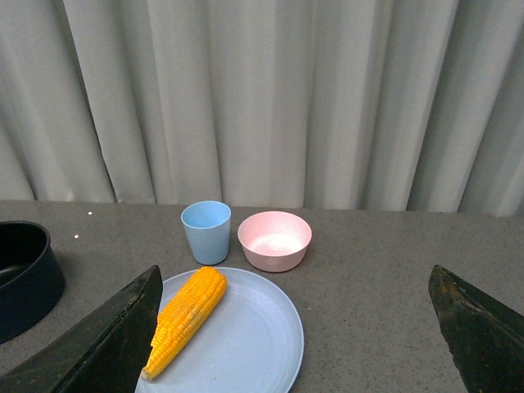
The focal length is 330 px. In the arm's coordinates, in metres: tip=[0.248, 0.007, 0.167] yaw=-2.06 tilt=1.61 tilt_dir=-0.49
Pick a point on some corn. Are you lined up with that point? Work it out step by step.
Corn: pixel (186, 311)
Spot straight below the gripper: below the picture
Error right in the picture ~ -0.104 m
Error up in the picture ~ 0.200 m
Picture right, in the arm's axes = (cos(yaw), sin(yaw)) = (cos(-2.06), sin(-2.06)) = (-0.470, -0.883)
Picture up, in the arm's axes = (-sin(yaw), cos(yaw)) = (0.883, -0.470)
Move = error right * picture right + error up * picture up = -0.104 * (-0.470, -0.883) + 0.200 * (0.883, -0.470) = (0.225, -0.002) m
Target = tip + move = (0.248, 0.007) + (0.225, -0.002) = (0.473, 0.005) m
Distance to move = sqrt(0.225**2 + (-0.002)**2) = 0.225 m
Lined up (within 0.02 m)? 0.225 >= 0.02, so no
